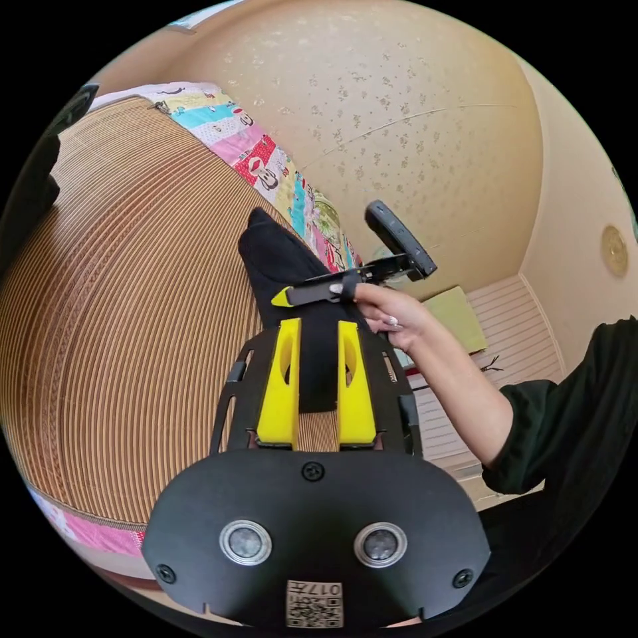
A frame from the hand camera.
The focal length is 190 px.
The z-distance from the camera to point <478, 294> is 2624 millimetres.
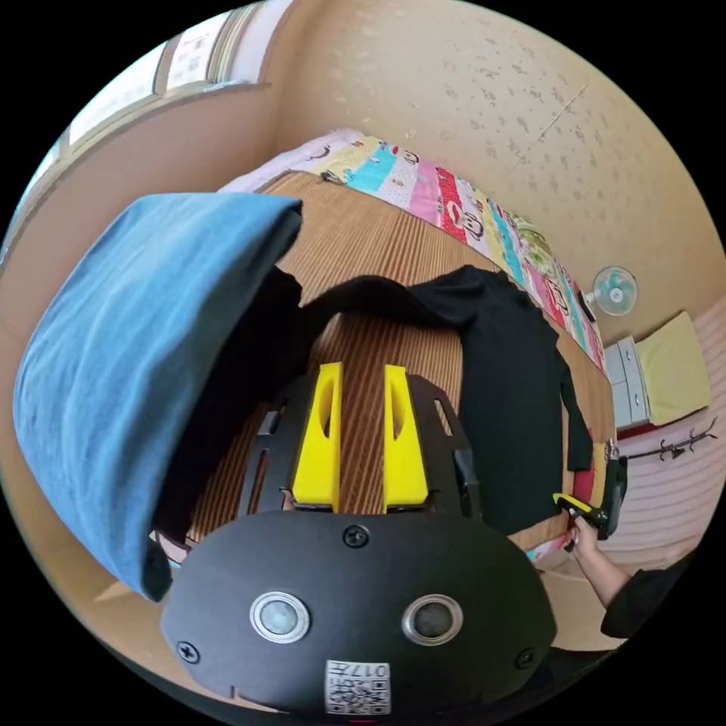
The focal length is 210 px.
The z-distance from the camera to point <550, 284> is 872 millimetres.
